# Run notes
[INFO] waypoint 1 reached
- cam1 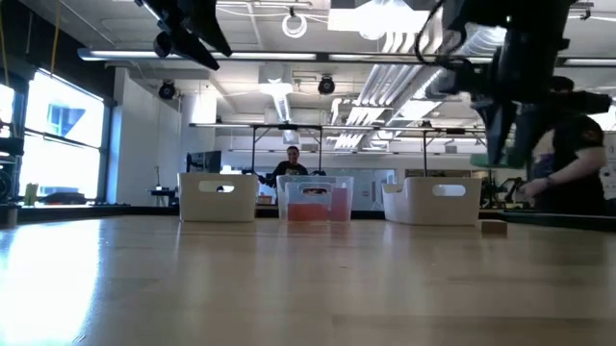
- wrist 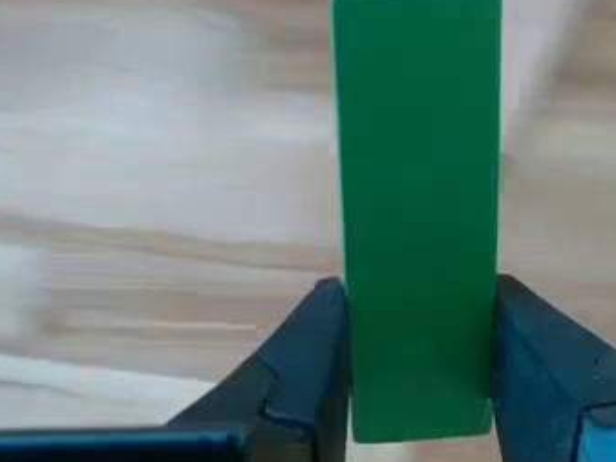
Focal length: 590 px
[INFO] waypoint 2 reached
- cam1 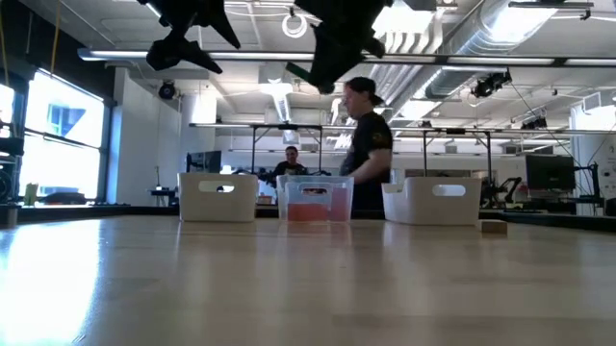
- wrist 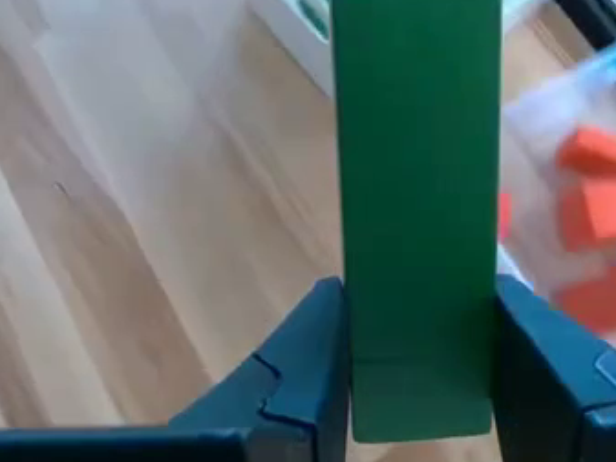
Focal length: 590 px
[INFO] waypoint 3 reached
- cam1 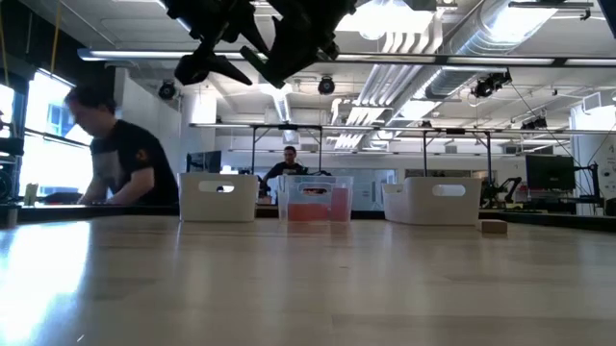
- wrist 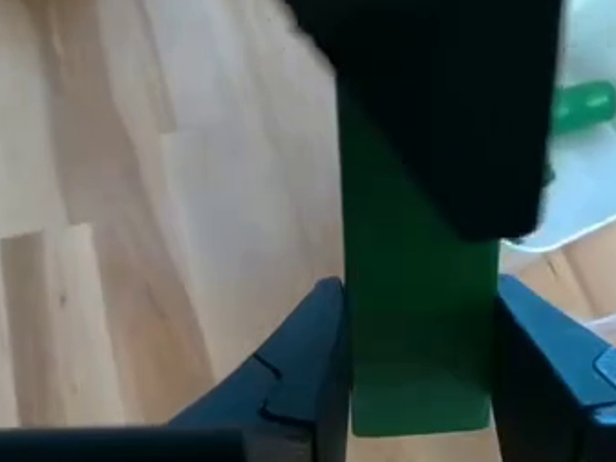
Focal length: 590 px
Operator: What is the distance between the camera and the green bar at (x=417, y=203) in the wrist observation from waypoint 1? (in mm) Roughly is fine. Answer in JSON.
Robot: {"answer_mm": 89}
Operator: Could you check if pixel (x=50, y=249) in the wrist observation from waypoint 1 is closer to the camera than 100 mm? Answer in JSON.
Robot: {"answer": false}
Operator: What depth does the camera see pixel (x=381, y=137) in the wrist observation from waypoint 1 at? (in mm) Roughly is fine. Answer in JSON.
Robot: {"answer_mm": 87}
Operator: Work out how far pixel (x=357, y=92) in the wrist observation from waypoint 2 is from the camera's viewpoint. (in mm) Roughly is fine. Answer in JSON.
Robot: {"answer_mm": 86}
